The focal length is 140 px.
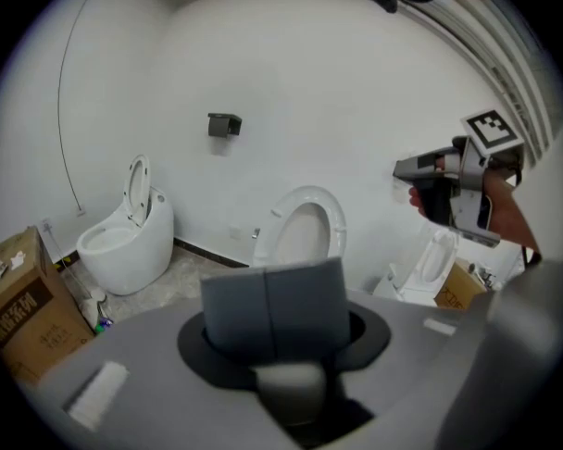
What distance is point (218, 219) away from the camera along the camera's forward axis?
960 mm

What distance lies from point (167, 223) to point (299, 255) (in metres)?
0.84

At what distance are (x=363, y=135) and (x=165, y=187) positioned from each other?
1436 millimetres

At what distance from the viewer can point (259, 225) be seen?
92.5cm

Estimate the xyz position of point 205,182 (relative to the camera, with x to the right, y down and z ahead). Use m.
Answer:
(-0.525, -0.287, 0.863)

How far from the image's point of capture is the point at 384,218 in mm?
778

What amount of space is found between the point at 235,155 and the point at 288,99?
447mm

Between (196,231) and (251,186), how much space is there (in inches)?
24.46

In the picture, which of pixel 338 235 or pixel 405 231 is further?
pixel 405 231

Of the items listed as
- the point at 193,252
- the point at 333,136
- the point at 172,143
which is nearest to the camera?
the point at 333,136

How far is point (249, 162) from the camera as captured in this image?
77.7 cm

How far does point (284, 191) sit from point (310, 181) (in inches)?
6.35

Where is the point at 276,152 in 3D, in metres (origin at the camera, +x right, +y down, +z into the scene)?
(-0.029, -0.414, 0.736)

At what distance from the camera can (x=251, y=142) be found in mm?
729

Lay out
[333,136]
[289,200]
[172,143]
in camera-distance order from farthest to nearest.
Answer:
[172,143] → [333,136] → [289,200]

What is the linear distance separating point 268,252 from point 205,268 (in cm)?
78.4

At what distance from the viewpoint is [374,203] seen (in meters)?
0.76

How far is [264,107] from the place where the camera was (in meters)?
0.64

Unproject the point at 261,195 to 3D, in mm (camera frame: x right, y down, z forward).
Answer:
(-123, -181, 845)

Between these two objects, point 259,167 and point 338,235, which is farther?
point 259,167

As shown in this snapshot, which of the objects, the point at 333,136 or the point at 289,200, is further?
the point at 333,136

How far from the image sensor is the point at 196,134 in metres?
0.74

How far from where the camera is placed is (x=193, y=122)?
0.70 meters
